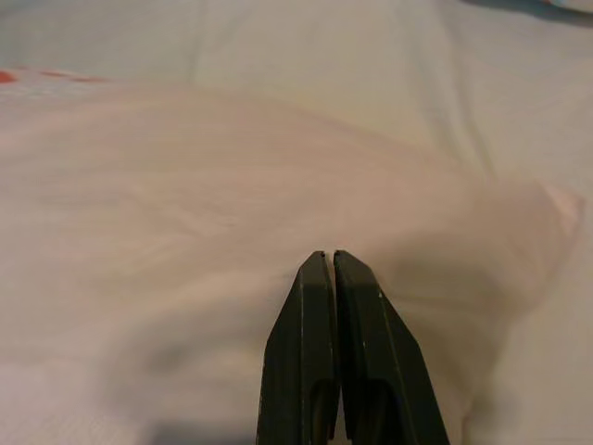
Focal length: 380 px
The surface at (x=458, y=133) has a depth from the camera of 12.8 inches.
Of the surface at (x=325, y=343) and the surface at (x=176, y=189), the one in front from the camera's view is the surface at (x=325, y=343).
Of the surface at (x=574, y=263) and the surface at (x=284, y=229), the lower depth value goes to the surface at (x=284, y=229).
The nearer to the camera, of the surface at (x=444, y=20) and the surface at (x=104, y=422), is the surface at (x=104, y=422).
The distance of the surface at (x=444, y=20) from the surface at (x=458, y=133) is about 6.1 inches.
